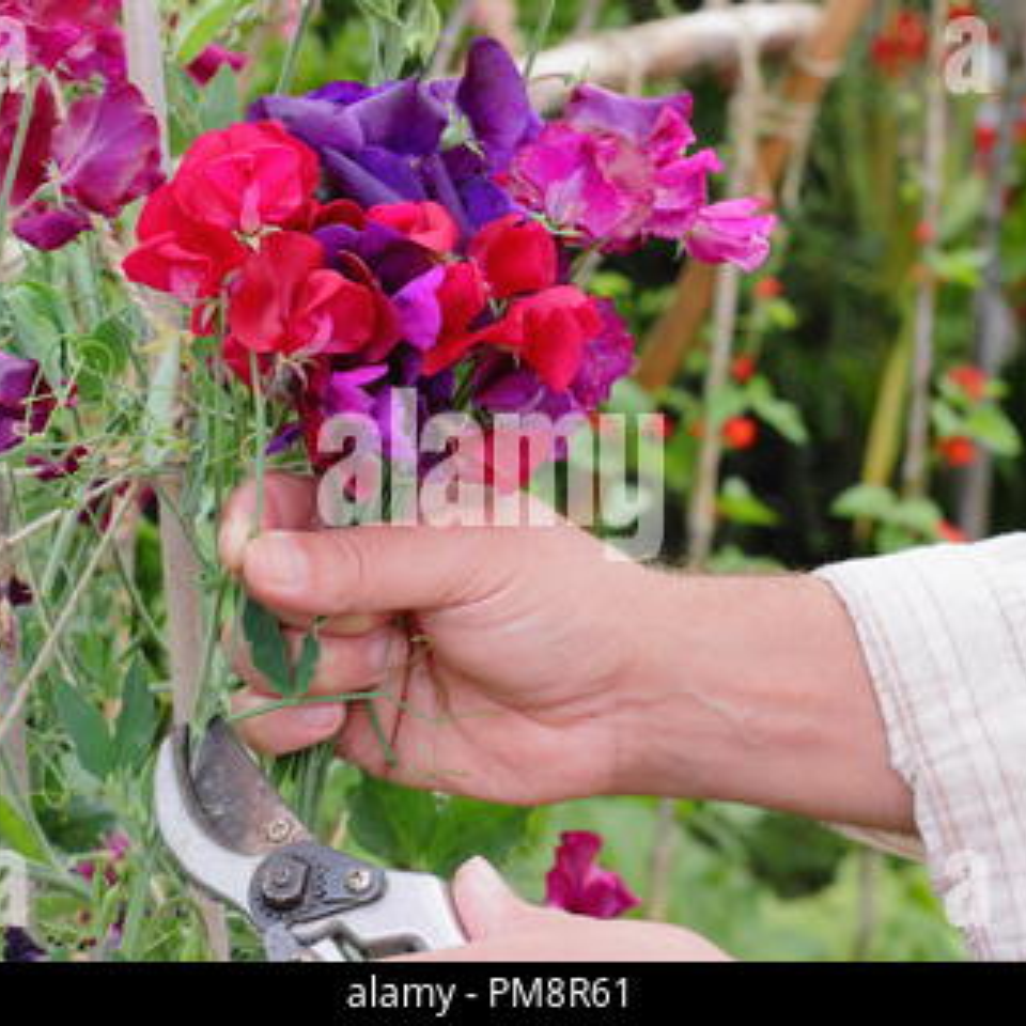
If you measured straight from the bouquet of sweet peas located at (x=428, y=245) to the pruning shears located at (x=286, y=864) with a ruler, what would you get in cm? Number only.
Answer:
17.2
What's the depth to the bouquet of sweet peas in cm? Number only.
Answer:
91.7
